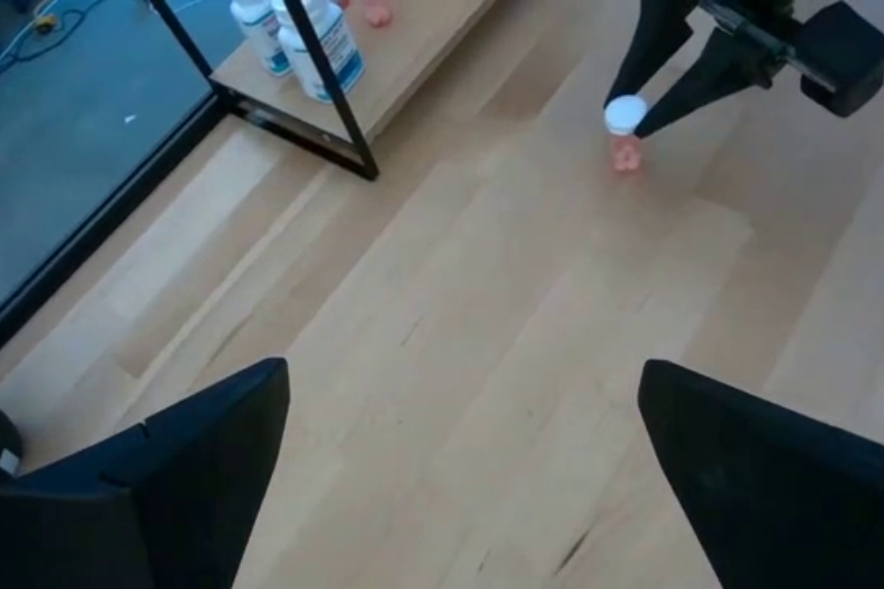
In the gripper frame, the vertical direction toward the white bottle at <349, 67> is up.
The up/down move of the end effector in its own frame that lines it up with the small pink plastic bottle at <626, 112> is 2.1 inches up.
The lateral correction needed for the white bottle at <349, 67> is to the left.
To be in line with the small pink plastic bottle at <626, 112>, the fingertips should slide 5.1 inches to the right.
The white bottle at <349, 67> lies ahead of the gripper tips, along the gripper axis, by 15.1 inches.
